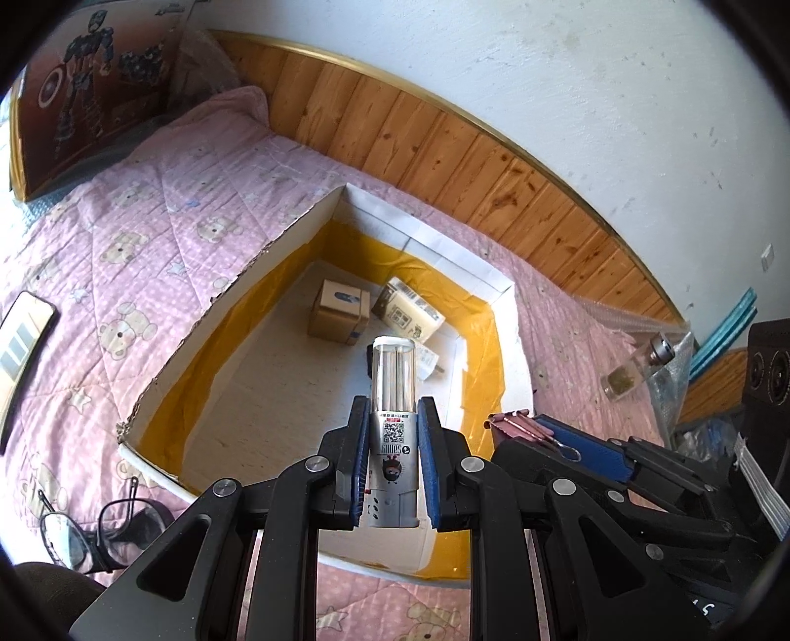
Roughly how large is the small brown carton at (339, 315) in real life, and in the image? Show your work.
Physical span ≈ 5.8 cm
Edges: (333, 341), (348, 285)
Span in the image = √((348 − 333)² + (341 − 285)²) = 58 px
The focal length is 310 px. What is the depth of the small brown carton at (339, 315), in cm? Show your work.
Distance = focal length × physical span / span in the image = 310 × 5.8 / 58 = 31.0 cm
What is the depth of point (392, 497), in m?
0.101
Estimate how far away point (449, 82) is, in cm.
45.3
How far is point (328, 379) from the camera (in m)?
0.286
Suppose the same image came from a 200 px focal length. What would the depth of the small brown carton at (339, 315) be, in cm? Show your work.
Distance = focal length × physical span / span in the image = 200 × 5.8 / 58 = 20.0 cm
